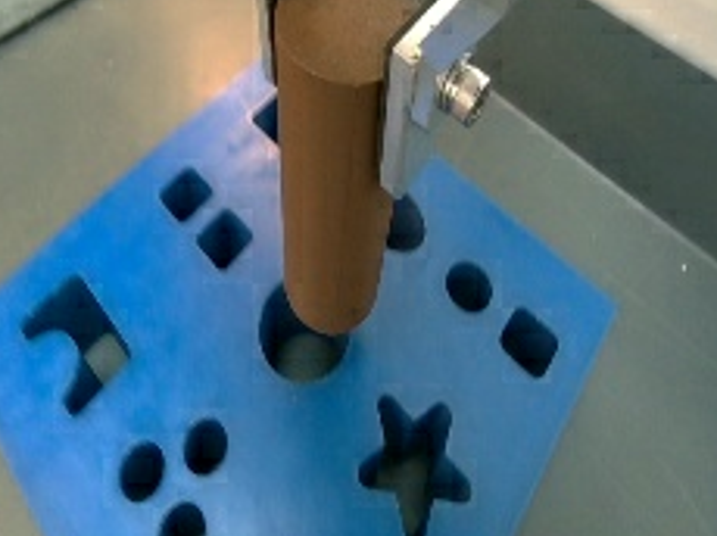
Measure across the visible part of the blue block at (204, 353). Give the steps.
Actual size ≈ 24.4 cm
Edge pixels: (26, 264), (522, 513)
Size in pixels = √((522 - 26)² + (513 - 264)²) = 555 px
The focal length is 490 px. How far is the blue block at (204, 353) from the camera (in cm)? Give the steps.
Distance = focal length · actual size / size in pixels = 490 · 24.4 / 555 = 21.5 cm
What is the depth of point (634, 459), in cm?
25.1
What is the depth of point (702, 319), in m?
0.289
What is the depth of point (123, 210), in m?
0.259
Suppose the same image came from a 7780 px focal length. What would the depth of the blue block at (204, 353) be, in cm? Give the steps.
Distance = focal length · actual size / size in pixels = 7780 · 24.4 / 555 = 342.0 cm
